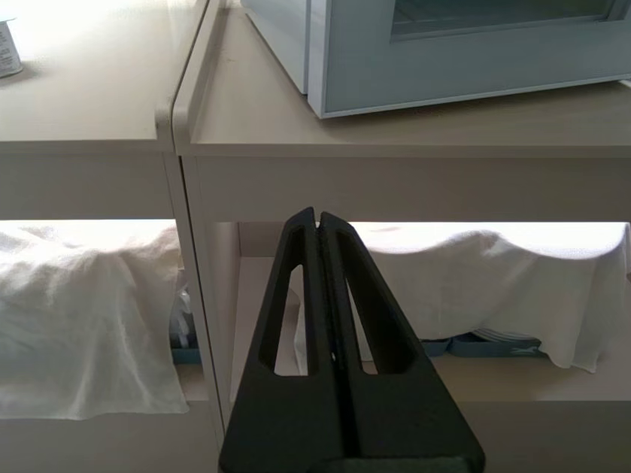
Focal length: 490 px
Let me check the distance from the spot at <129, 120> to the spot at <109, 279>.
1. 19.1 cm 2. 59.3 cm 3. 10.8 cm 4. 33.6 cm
4
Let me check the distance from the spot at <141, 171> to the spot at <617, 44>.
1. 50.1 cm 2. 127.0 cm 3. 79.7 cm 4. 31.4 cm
1
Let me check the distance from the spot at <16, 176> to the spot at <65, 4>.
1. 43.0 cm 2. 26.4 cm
1
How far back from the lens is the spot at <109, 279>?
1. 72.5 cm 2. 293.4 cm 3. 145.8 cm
1
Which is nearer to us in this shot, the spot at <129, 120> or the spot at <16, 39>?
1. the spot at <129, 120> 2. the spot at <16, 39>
1
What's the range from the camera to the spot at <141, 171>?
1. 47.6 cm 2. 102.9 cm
1
